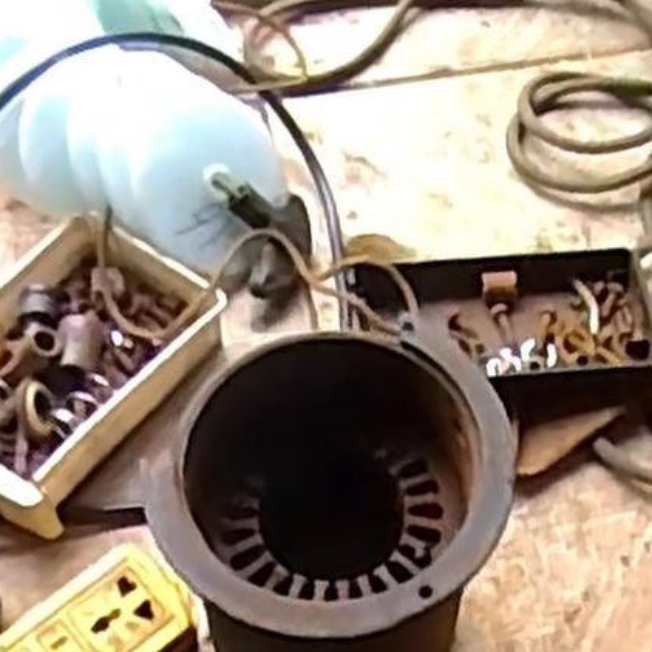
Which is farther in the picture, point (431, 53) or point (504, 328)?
point (431, 53)

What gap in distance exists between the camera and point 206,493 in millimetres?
538

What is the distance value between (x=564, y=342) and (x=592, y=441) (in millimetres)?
65

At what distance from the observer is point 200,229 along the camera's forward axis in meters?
0.744

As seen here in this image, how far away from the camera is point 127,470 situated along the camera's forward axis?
0.687 meters

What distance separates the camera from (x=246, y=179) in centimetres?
75.1

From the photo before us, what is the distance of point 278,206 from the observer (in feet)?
2.493

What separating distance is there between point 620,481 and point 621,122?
279 millimetres

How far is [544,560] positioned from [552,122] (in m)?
0.330

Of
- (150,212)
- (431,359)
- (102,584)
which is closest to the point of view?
(431,359)

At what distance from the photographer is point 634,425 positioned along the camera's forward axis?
70.3cm

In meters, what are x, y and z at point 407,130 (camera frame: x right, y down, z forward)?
(0.058, -0.138, 0.844)

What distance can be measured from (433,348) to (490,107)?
0.379 metres

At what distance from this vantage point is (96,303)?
750 mm

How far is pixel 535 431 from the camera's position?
689 millimetres

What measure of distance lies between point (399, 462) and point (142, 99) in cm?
31.7

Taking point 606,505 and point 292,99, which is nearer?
point 606,505

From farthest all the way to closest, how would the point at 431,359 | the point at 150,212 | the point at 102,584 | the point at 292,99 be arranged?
the point at 292,99 → the point at 150,212 → the point at 102,584 → the point at 431,359

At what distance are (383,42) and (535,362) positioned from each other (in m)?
0.303

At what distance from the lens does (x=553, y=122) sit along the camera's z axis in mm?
842

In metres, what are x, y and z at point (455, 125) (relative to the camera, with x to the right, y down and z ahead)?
(0.092, -0.142, 0.845)

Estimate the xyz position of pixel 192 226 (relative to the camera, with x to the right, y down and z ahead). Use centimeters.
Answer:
(-8.0, -6.1, 74.2)
